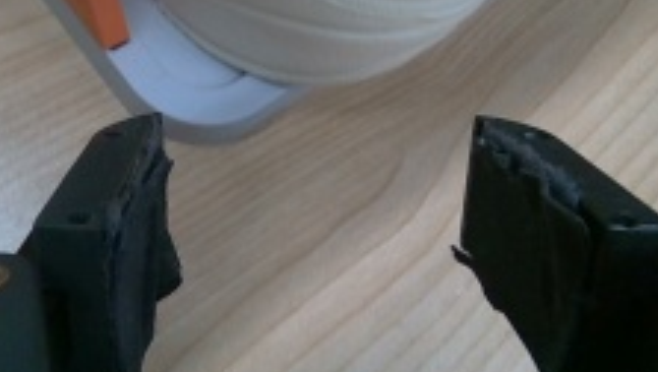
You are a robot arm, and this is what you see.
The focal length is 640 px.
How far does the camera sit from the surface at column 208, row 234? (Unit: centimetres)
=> 14.9
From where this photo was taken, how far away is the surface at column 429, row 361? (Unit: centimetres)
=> 15.9
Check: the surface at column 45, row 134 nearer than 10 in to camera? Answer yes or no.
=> yes
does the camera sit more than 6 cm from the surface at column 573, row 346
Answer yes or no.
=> yes
